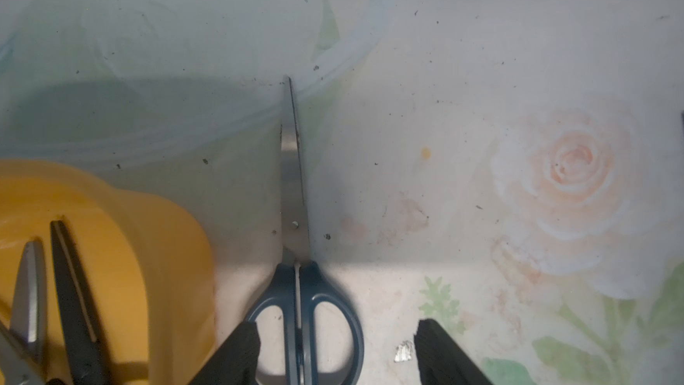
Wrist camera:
[request] For the next grasp on the blue-handled scissors seen at (x=315, y=291), shift left or shift right? Answer in a sentence.
[reply] For the blue-handled scissors seen at (x=315, y=291), it's left.
[request] Along the approach direction, how far is the blue-handled scissors seen at (x=315, y=291) past the fingertips (centimeters)? No need to be exact. Tell me briefly.
[reply] Around 4 cm to go.
